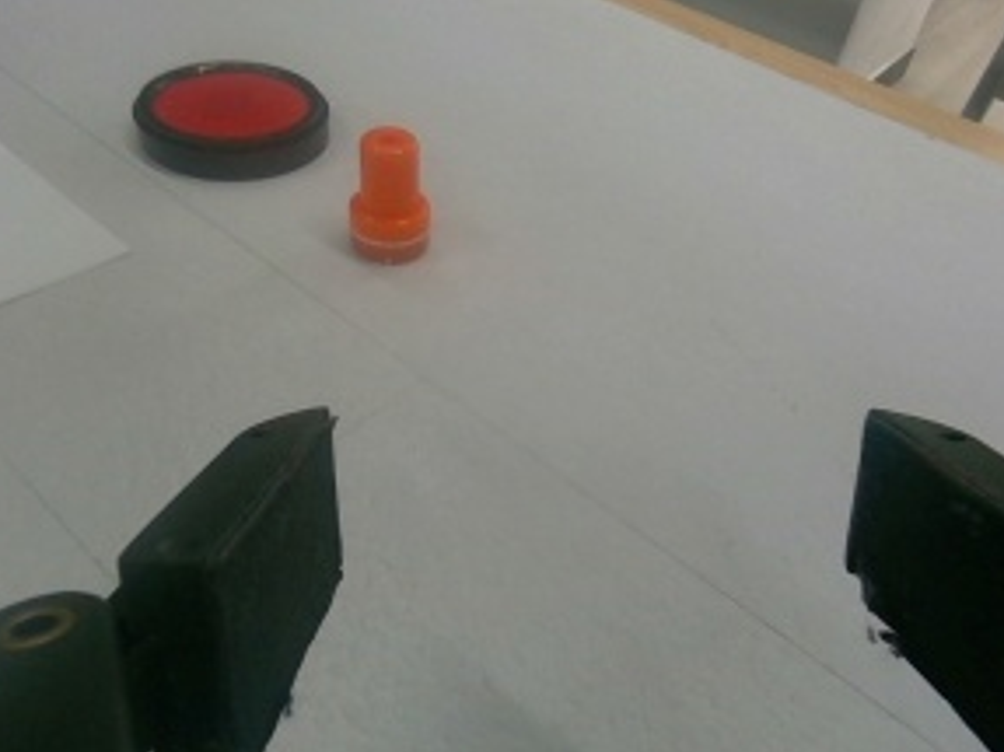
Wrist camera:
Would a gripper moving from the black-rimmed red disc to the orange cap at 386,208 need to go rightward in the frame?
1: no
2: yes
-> 2
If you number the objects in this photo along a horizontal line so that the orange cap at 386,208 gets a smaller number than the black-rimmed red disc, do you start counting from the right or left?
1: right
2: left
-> 1
